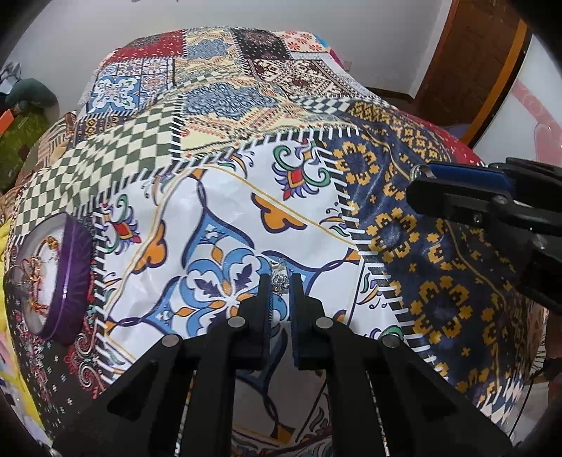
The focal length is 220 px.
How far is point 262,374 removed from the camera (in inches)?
3.87

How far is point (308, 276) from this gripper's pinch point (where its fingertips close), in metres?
0.019

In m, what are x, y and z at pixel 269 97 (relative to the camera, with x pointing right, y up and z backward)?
(-0.016, 0.171, -0.251)

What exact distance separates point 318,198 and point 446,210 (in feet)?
0.309

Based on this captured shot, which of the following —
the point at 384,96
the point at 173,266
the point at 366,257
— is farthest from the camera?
the point at 384,96

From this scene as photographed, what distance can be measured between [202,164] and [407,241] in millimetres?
159

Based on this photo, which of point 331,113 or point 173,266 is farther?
point 331,113

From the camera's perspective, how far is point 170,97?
284 millimetres

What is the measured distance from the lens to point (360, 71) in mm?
1349

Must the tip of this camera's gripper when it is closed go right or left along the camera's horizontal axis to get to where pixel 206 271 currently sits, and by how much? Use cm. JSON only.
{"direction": "left", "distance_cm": 4.7}

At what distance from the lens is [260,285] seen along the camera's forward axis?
0.347ft

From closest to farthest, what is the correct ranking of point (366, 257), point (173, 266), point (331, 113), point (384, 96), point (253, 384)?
point (253, 384) < point (173, 266) < point (366, 257) < point (331, 113) < point (384, 96)

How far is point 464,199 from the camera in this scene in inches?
2.46

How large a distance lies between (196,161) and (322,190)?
3.81 inches

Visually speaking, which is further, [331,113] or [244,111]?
[331,113]

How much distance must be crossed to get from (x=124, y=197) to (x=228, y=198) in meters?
0.084

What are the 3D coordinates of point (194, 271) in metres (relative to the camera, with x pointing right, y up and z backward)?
(-0.055, -0.029, -0.128)

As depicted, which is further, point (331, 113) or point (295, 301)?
point (331, 113)

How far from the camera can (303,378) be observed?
3.90 inches

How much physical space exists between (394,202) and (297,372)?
0.140 m

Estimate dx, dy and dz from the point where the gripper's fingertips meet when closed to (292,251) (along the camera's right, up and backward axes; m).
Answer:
(0.007, 0.018, -0.012)

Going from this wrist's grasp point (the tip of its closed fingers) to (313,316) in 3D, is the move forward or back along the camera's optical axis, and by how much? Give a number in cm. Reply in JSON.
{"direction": "back", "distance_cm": 4.4}

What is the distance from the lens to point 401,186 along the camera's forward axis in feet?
0.510

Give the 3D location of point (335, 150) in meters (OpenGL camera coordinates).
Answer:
(0.046, 0.064, -0.171)

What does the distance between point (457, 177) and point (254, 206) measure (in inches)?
4.97

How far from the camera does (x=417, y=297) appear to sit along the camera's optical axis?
0.356ft

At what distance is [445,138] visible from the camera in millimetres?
184
